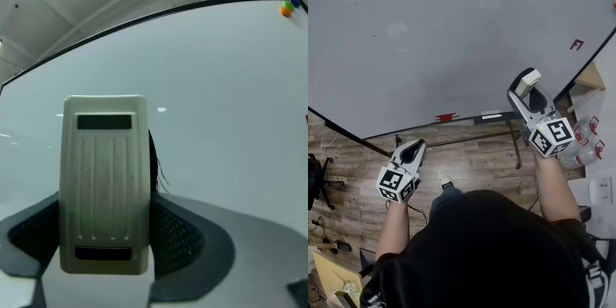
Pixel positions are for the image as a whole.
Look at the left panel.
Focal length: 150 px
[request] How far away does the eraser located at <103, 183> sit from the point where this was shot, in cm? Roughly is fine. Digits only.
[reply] 8
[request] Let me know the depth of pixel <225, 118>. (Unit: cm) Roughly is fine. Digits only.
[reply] 24
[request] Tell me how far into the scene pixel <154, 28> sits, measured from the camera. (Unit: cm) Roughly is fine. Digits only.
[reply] 29
